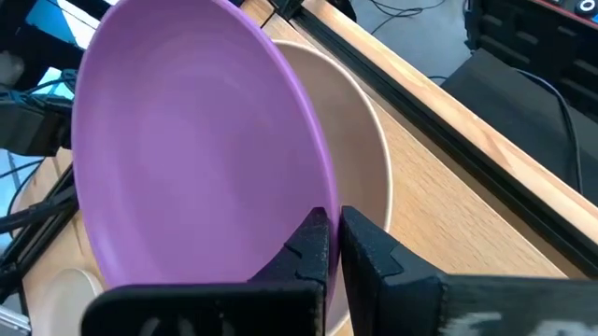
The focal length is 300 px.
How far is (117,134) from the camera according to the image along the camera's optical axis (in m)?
0.194

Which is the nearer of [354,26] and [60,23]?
[354,26]

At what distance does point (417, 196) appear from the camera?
307 mm

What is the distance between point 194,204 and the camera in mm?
177

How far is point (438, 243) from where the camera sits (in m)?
0.291

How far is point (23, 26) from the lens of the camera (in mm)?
638

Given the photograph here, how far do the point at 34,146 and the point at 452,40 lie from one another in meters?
1.270

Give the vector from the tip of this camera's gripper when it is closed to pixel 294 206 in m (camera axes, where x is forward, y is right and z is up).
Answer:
(0.022, -0.015, 0.002)

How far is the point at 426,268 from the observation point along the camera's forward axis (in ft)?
0.211

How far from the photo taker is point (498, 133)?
11.30 inches

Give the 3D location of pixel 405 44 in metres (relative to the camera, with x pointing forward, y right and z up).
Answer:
(1.226, 0.404, 0.505)

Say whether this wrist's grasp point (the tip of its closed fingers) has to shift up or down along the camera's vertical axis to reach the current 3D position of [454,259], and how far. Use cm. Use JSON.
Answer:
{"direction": "down", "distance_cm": 6.7}

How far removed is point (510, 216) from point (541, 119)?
0.417m

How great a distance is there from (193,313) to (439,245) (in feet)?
0.972

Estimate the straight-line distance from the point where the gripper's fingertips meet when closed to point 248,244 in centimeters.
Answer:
6.6

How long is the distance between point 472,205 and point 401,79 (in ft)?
0.497

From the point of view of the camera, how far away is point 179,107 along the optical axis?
16.9 centimetres

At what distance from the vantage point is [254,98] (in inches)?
5.26

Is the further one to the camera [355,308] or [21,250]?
[21,250]

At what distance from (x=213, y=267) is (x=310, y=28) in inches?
12.96

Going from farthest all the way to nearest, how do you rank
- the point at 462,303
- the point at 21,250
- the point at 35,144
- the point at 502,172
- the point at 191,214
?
the point at 21,250 → the point at 35,144 → the point at 502,172 → the point at 191,214 → the point at 462,303

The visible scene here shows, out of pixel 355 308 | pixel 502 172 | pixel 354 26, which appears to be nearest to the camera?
pixel 355 308

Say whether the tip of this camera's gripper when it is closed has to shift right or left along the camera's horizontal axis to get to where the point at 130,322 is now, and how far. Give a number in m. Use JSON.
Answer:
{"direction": "left", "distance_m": 0.032}

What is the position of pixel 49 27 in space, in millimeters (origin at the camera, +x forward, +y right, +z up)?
(680, -580, 320)

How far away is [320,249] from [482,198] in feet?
0.864

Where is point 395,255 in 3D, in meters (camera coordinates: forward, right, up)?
(0.070, 0.021, -0.020)
